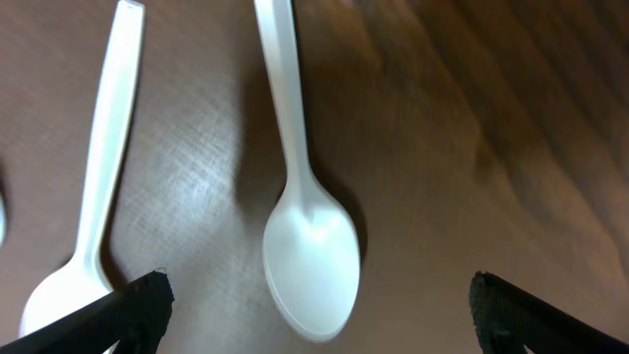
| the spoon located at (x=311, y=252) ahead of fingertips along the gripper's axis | 3.1 cm. |
